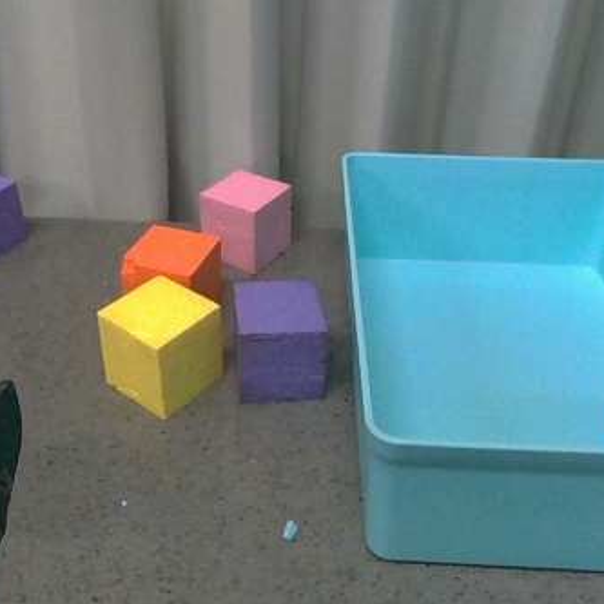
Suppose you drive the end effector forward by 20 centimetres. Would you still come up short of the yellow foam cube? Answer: yep
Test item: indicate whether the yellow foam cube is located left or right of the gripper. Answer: Left, I think.
